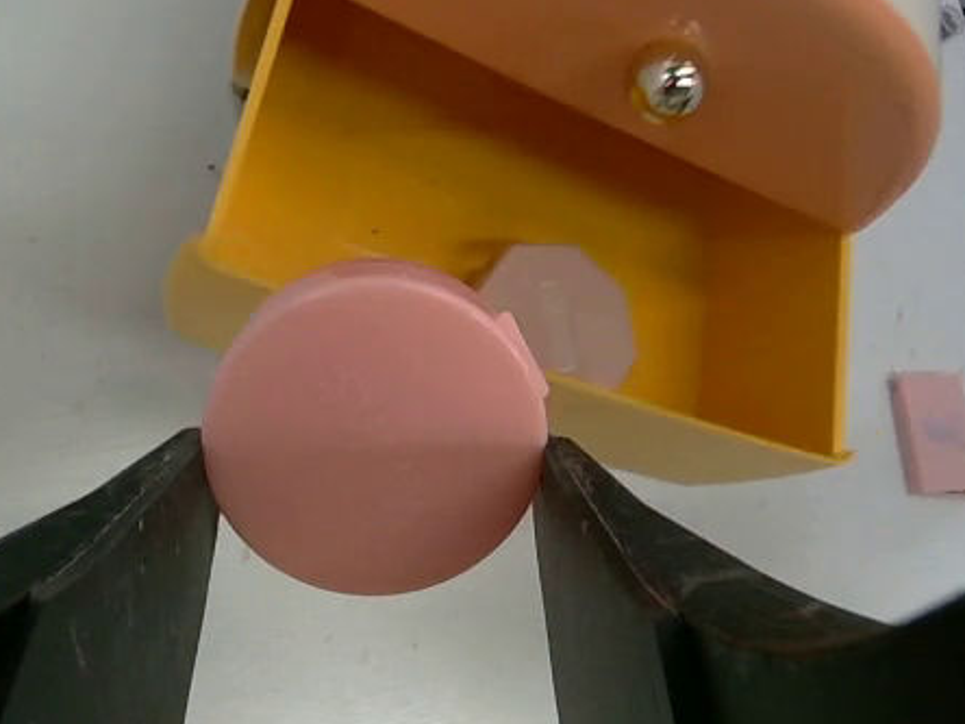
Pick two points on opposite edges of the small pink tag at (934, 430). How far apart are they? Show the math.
Real size ≈ 7.8 cm
Edges: (924, 371), (945, 494)
Size in pixels = sqrt((945 - 924)^2 + (494 - 371)^2) = 125 px
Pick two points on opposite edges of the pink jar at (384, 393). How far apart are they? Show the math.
Real size ≈ 5.8 cm
Edges: (335, 592), (417, 265)
Size in pixels = sqrt((417 - 335)^2 + (592 - 265)^2) = 337 px
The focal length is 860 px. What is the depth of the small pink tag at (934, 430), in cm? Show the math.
Depth = focal length * real size / size in pixels = 860 * 7.8 / 125 = 53.7 cm
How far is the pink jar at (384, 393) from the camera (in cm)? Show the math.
Depth = focal length * real size / size in pixels = 860 * 5.8 / 337 = 14.8 cm
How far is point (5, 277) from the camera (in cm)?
36.7
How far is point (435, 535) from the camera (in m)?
0.143
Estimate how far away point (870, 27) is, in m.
0.223
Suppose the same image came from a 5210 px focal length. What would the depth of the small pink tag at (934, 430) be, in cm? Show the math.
Depth = focal length * real size / size in pixels = 5210 * 7.8 / 125 = 325.1 cm
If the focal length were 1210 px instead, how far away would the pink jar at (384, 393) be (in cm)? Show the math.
Depth = focal length * real size / size in pixels = 1210 * 5.8 / 337 = 20.8 cm
